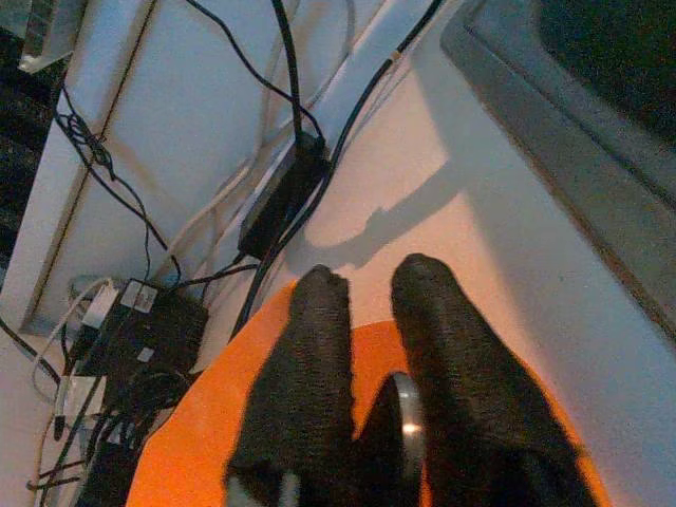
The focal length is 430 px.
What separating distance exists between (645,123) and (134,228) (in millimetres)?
490

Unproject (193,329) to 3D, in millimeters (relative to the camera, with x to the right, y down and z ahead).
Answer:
(-175, 87, 504)

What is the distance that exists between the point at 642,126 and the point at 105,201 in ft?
1.60

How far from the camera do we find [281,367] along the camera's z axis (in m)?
0.07

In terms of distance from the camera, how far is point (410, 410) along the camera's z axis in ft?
0.20

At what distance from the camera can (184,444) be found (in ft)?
0.70

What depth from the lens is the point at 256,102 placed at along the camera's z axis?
0.40m

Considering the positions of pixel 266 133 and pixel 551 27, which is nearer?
pixel 551 27

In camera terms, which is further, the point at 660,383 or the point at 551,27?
the point at 551,27

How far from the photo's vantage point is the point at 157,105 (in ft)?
1.29

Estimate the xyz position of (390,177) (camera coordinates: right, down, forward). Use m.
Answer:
(0.034, -0.052, 0.285)

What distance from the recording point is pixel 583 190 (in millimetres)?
147

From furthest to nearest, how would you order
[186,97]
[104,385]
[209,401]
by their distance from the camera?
[104,385], [186,97], [209,401]

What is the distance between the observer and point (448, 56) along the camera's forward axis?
29.1 cm

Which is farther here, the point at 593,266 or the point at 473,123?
the point at 473,123

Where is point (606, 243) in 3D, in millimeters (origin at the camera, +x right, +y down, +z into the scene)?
(83, -4, 131)

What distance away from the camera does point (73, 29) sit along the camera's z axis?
1.102 feet

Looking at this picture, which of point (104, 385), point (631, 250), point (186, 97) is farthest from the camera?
point (104, 385)

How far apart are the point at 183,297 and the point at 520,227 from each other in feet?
1.48

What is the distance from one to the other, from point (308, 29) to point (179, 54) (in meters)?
0.12

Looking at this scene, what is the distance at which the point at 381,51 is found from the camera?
0.38 m

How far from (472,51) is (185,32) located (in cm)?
23.7

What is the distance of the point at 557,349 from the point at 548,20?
0.631 feet
